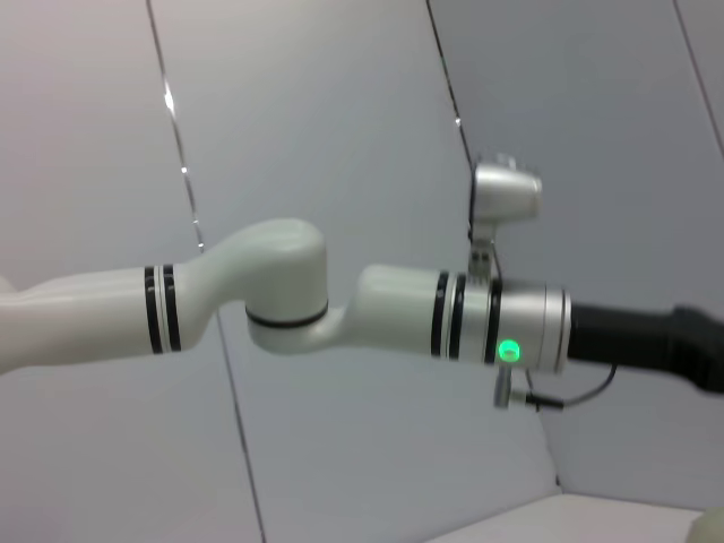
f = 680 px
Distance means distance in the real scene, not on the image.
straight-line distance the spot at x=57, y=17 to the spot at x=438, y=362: 660 mm.
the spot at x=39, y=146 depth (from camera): 832 mm.
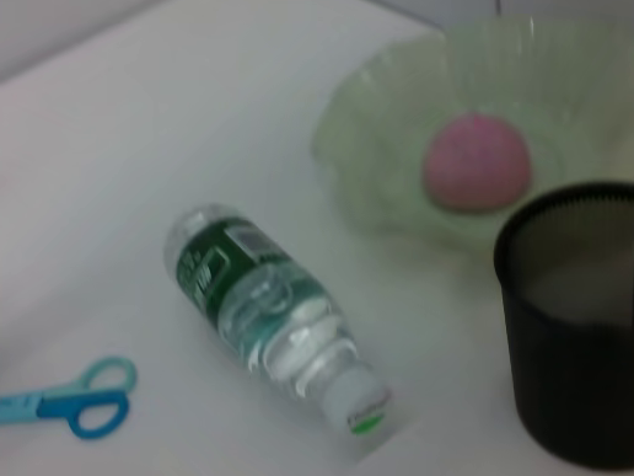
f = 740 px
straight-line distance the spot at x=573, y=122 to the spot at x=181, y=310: 291 mm.
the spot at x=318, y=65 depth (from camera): 656 mm.
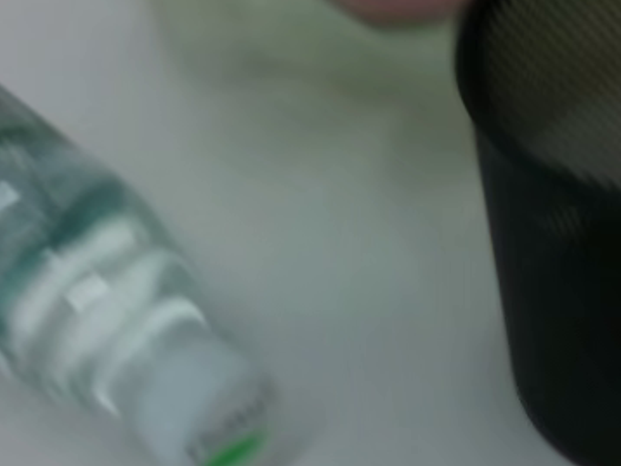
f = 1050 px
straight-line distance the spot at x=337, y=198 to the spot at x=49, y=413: 107 mm.
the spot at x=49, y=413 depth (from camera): 302 mm.
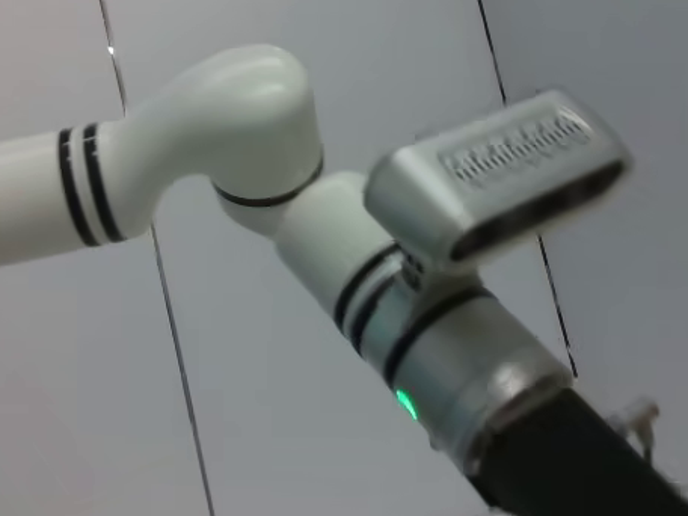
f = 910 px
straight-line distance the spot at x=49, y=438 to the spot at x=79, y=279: 141 mm.
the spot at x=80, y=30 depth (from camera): 873 mm.
